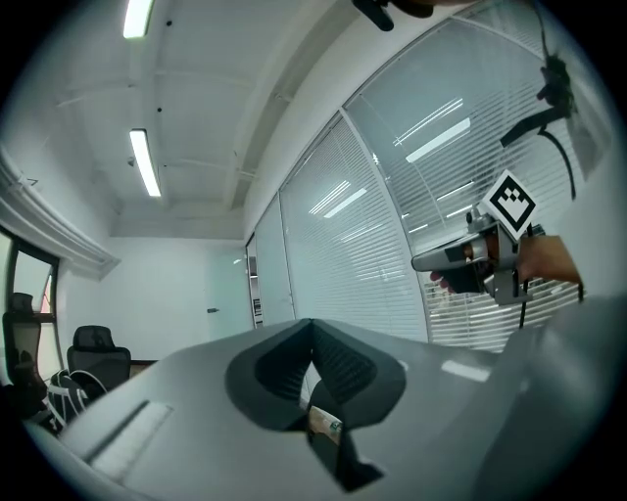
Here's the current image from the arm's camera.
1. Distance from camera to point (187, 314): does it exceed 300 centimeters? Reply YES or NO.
NO.
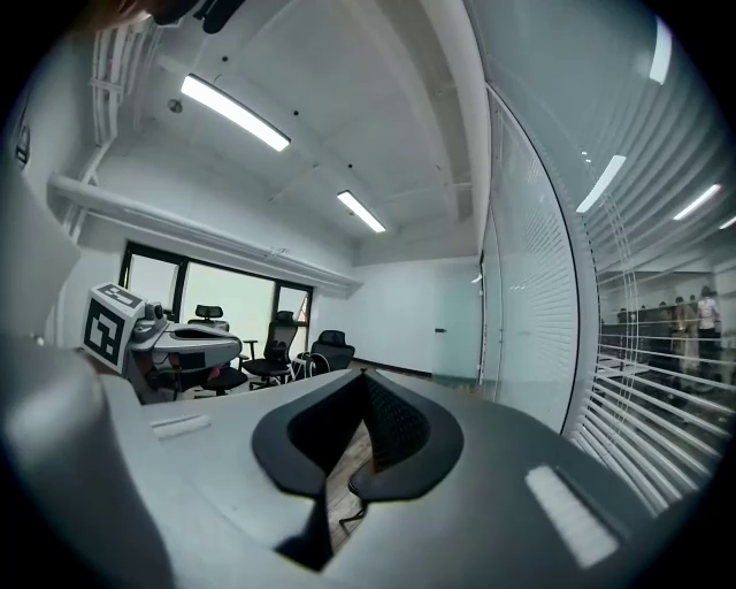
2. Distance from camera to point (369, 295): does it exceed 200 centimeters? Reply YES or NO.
YES.
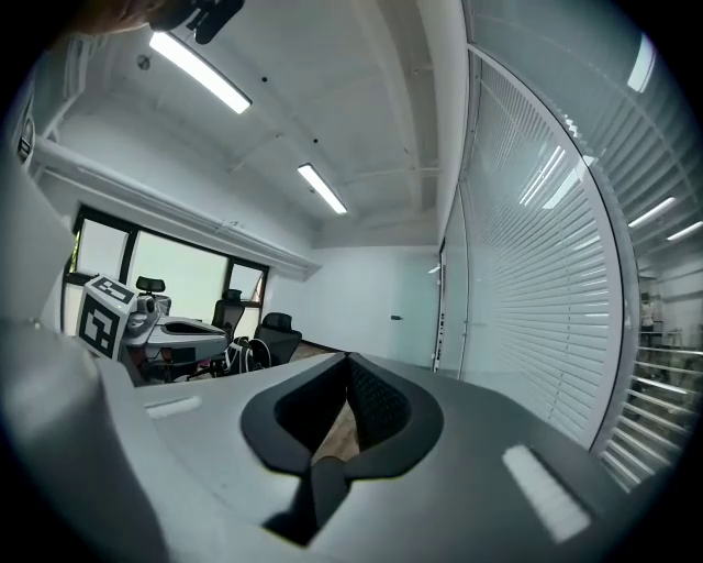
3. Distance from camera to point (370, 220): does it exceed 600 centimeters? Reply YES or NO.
NO.
